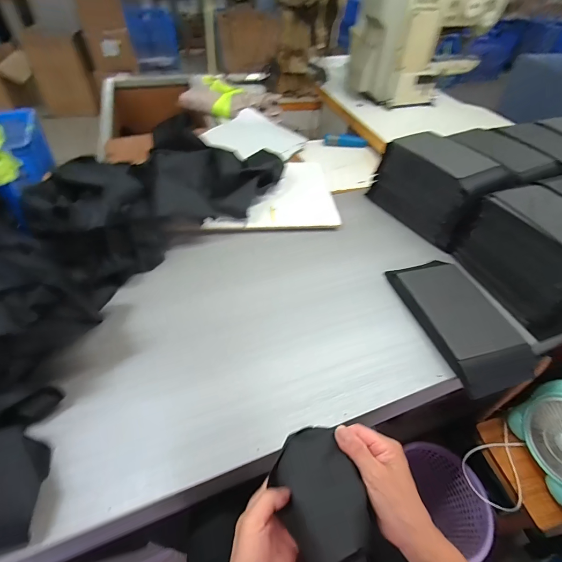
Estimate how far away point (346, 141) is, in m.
1.160
